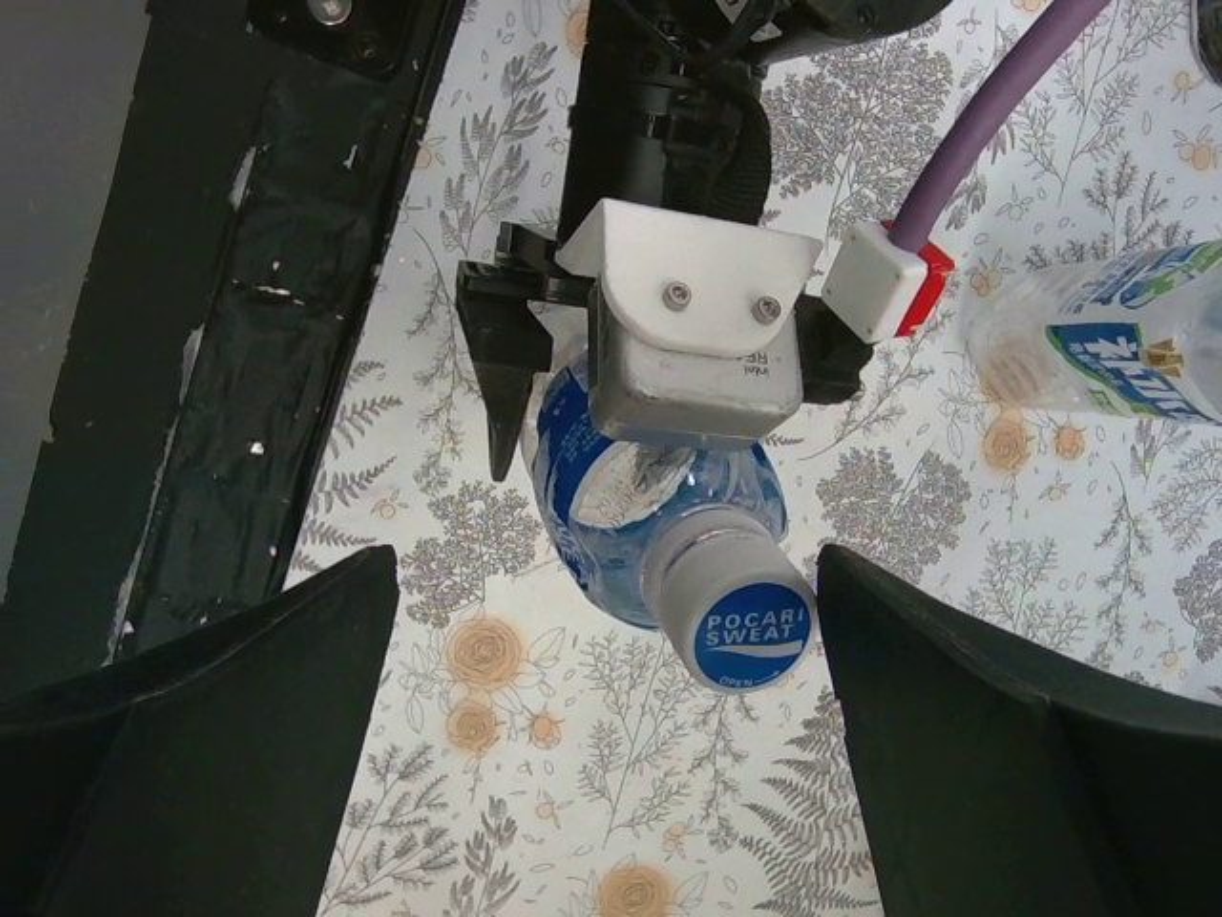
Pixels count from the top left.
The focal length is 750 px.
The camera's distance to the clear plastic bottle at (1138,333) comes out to 289 millimetres.
